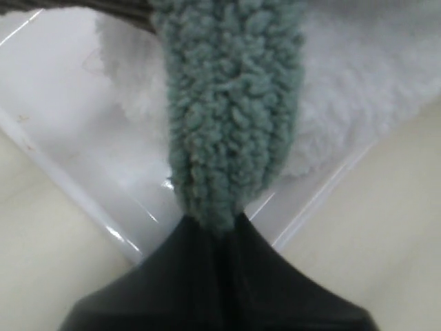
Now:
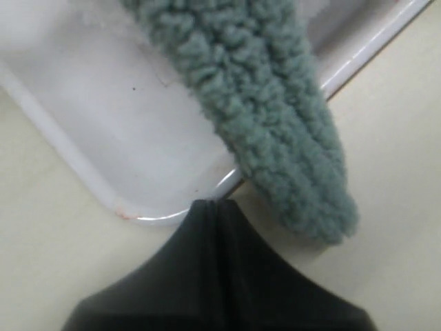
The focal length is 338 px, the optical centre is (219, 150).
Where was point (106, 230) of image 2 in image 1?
hidden
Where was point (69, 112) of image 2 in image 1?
[100, 183]
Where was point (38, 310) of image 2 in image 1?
out of view
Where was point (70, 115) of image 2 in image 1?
[100, 186]
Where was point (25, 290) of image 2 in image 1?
out of view
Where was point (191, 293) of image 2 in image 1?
on the gripper
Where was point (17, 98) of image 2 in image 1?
[46, 167]
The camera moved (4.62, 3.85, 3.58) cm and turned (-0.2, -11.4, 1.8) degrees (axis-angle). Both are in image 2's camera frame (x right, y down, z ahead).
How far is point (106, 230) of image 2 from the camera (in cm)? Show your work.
In image 1: hidden, so can't triangulate
Depth ~ 16.3 cm
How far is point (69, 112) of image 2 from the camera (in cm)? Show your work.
In image 1: (100, 183)
Lens distortion: small
Corrected for the turn = (100, 183) rotated by (0.2, 11.4, -1.8) degrees = (173, 183)
Parallax in x = 173 - 69 = 104 px
Pixels from centre = 173 - 219 = -46 px
Depth = (focal length * move right - pixels from centre * move ahead) / parallax = (338 * 4.62 - (-46) * 3.58) / 104 = (1561.56 - (-164.68)) / 104 = 1726.24 / 104 = 16.6 cm
